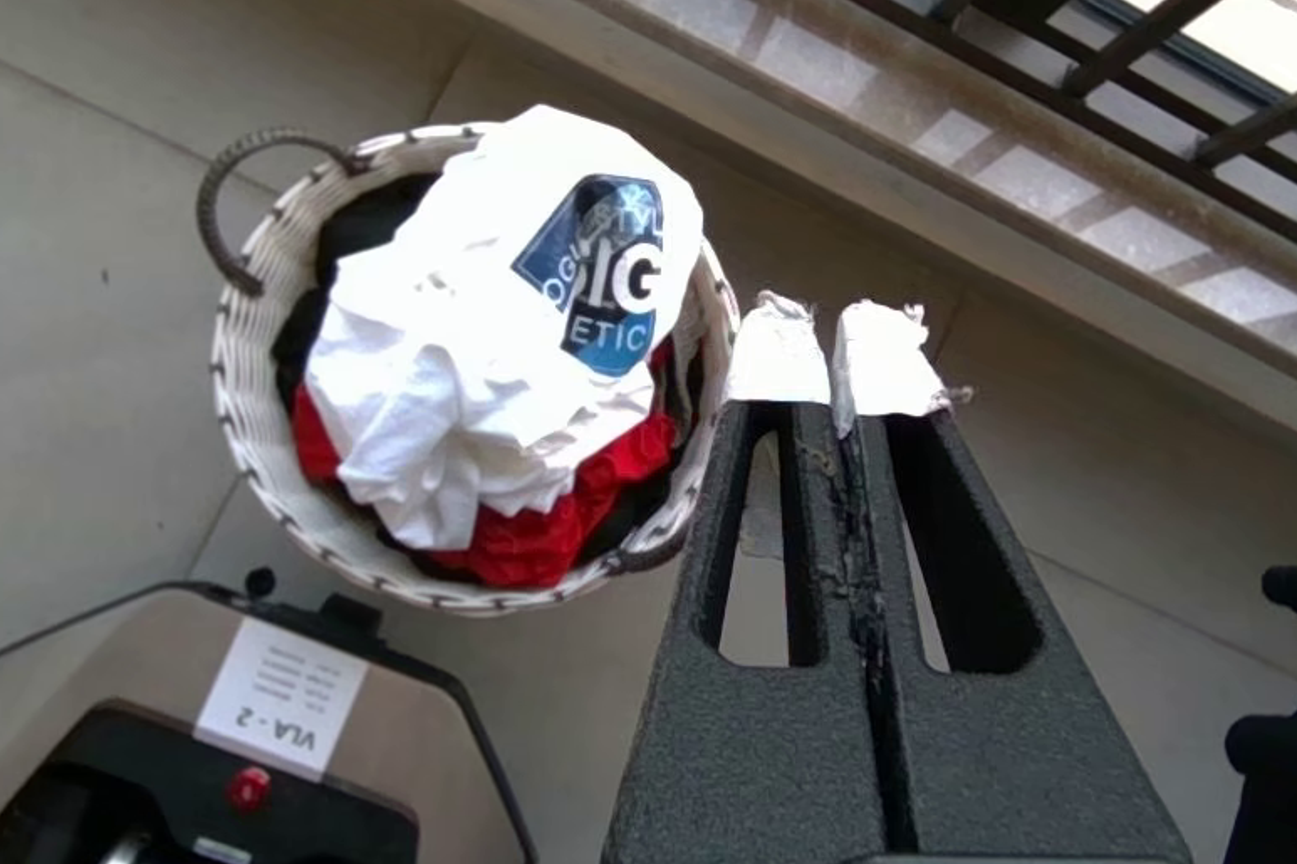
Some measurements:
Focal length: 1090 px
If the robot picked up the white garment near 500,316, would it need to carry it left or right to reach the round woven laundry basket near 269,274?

left

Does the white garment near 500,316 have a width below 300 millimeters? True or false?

true

